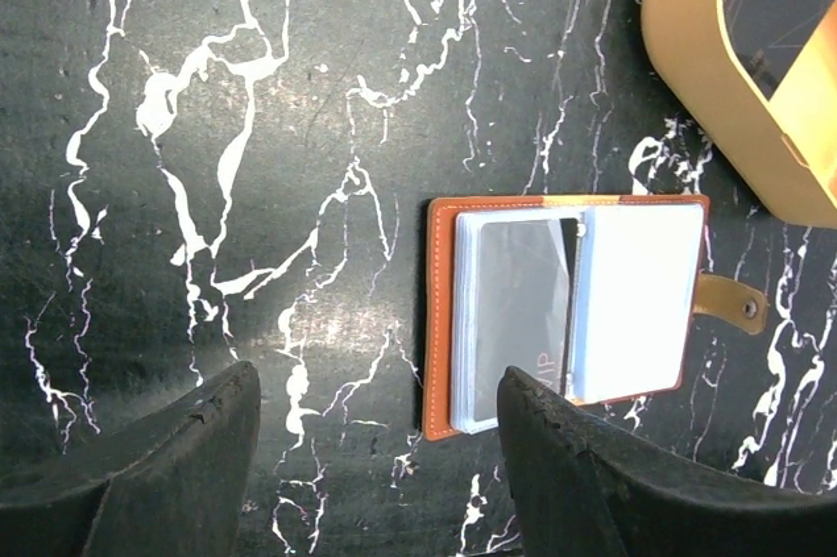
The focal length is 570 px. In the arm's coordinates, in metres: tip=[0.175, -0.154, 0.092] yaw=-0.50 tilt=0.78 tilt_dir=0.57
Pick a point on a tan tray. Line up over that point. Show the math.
Tan tray: pixel (828, 146)
Spot straight below the gripper: (292, 316)
Error right in the picture ≈ 0.311 m
Error up in the picture ≈ 0.072 m
Picture right, in the arm's axes = (cos(yaw), sin(yaw)) = (cos(-0.50), sin(-0.50)) = (0.878, -0.479)
Picture up, in the arm's axes = (-sin(yaw), cos(yaw)) = (0.479, 0.878)
Move = error right × picture right + error up × picture up = 0.311 × (0.878, -0.479) + 0.072 × (0.479, 0.878) = (0.308, -0.086) m
Target = tip + move = (0.175, -0.154) + (0.308, -0.086) = (0.483, -0.240) m
Length of the move = √(0.308² + (-0.086)²) = 0.320 m
Lined up to begin with (within 0.02 m)? 0.320 ≥ 0.02, so no
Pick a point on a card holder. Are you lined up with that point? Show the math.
Card holder: pixel (599, 356)
Spot straight below the gripper: (292, 316)
Error right in the picture ≈ 0.144 m
Error up in the picture ≈ -0.030 m
Picture right, in the arm's axes = (cos(yaw), sin(yaw)) = (cos(-0.50), sin(-0.50)) = (0.878, -0.479)
Picture up, in the arm's axes = (-sin(yaw), cos(yaw)) = (0.479, 0.878)
Move = error right × picture right + error up × picture up = 0.144 × (0.878, -0.479) + (-0.030) × (0.479, 0.878) = (0.112, -0.095) m
Target = tip + move = (0.175, -0.154) + (0.112, -0.095) = (0.287, -0.249) m
Length of the move = √(0.112² + (-0.095)²) = 0.147 m
Lined up (within 0.02 m)? 0.147 ≥ 0.02, so no
